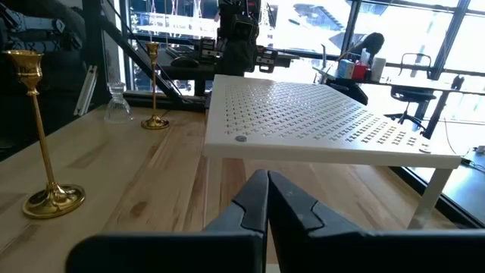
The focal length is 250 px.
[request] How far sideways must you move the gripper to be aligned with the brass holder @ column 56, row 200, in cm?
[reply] 25.9 left
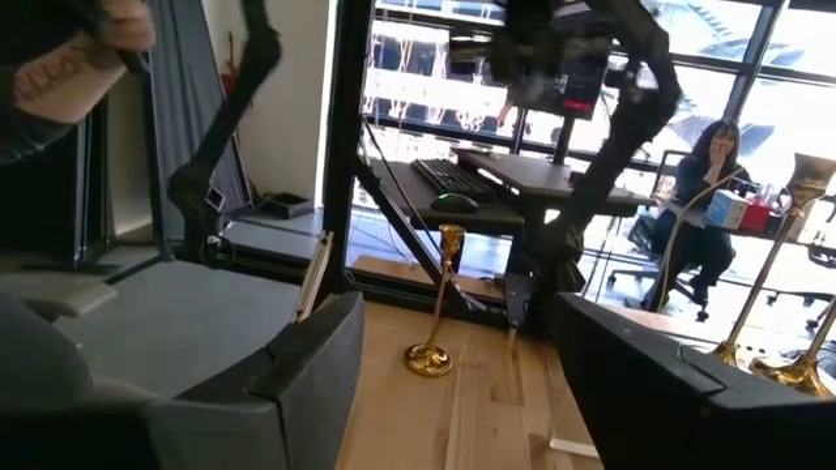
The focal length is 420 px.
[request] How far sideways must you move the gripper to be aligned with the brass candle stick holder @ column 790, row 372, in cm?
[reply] 30.5 right
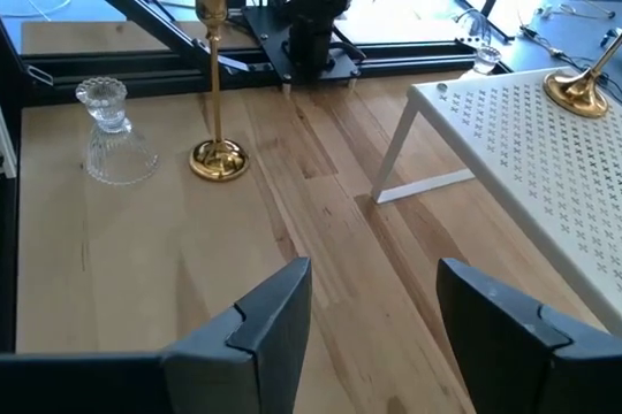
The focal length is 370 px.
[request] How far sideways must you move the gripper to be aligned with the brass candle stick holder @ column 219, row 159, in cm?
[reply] 15.2 left
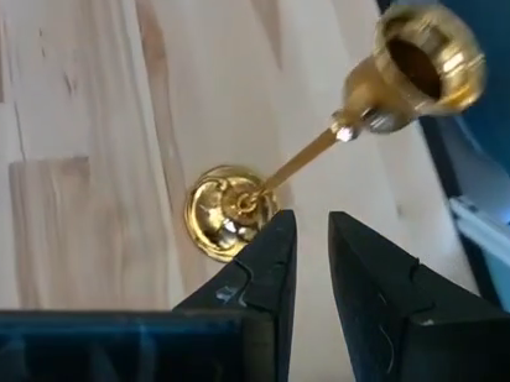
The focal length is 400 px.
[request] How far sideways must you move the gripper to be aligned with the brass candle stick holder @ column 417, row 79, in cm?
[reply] 2.9 right
